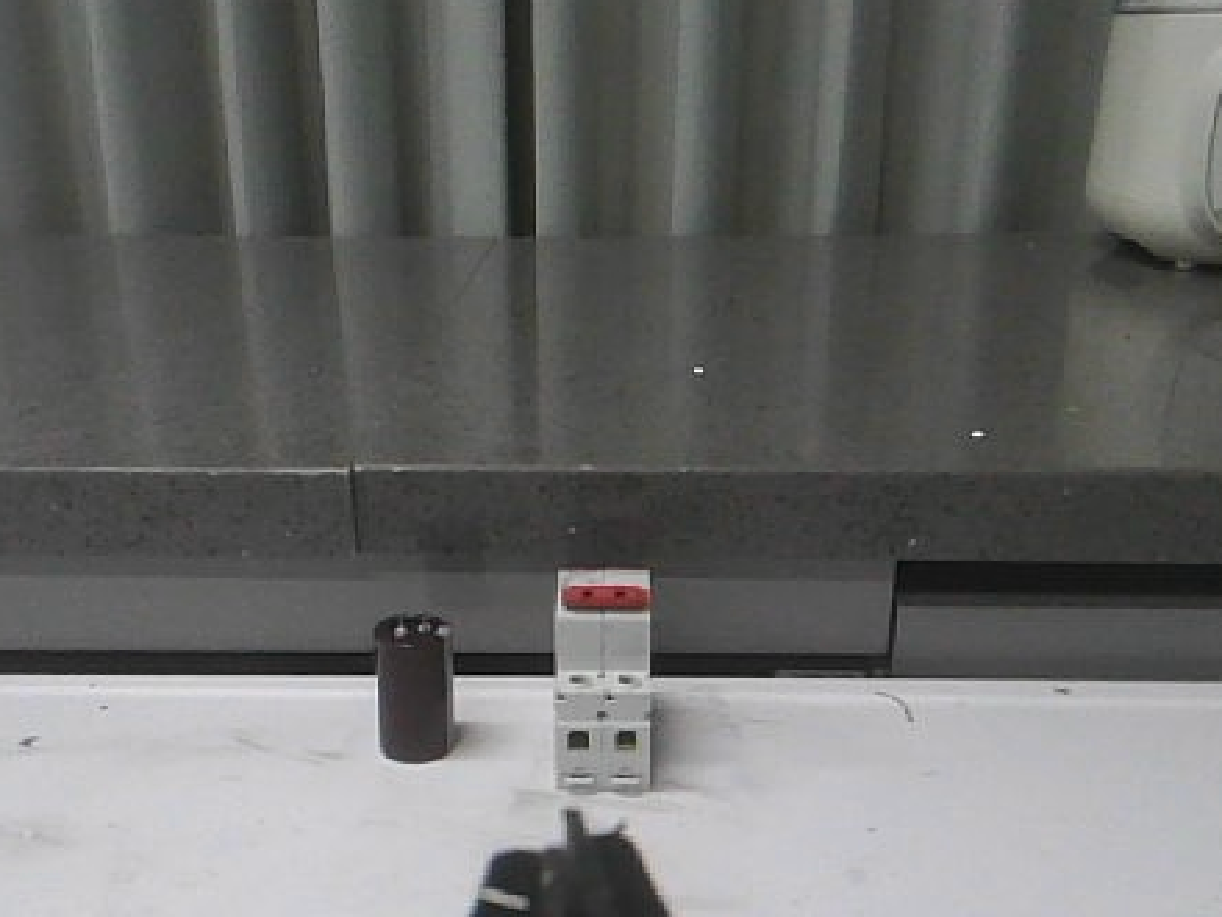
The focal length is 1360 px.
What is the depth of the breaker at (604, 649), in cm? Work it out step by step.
Physical size ≈ 8.1 cm
Opposite edges: (604, 571), (604, 787)
Apparent size = 787 - 571 = 216 px
Distance from the camera = focal length × physical size / apparent size = 1360 × 8.1 / 216 = 51.0 cm
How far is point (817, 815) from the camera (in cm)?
49.2
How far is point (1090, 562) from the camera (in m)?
0.561
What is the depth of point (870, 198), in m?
1.177
